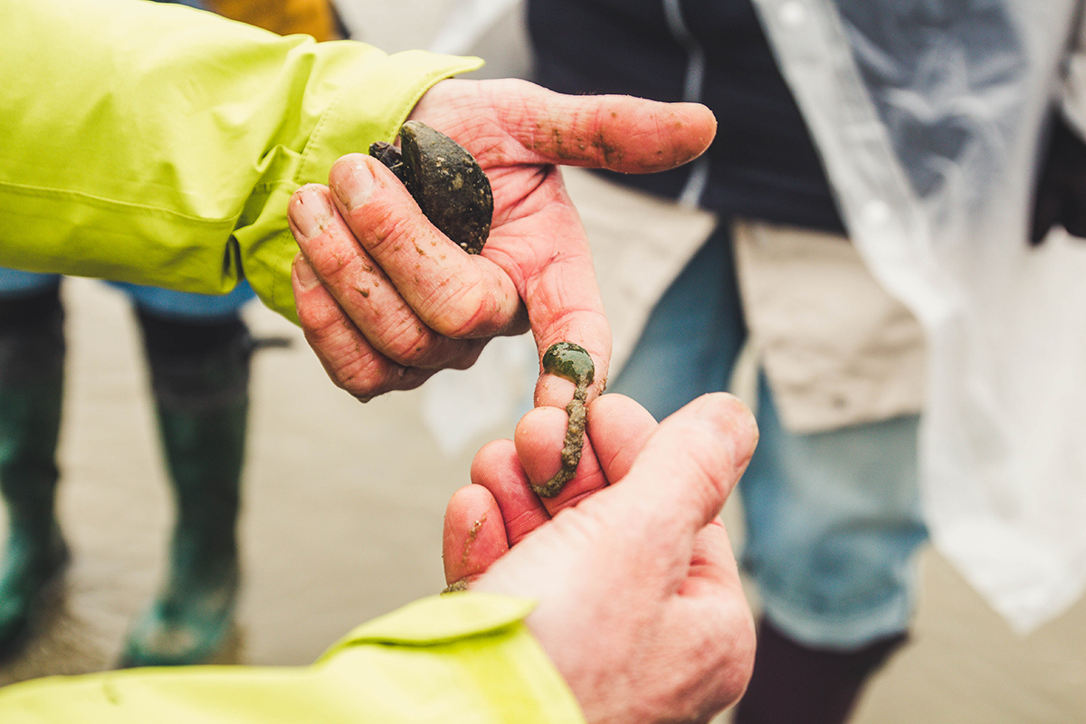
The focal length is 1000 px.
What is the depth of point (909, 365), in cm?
79.7
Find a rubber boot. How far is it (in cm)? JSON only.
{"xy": [199, 485], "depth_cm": 100.9}
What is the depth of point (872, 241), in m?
0.730
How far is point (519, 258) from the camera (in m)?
0.600
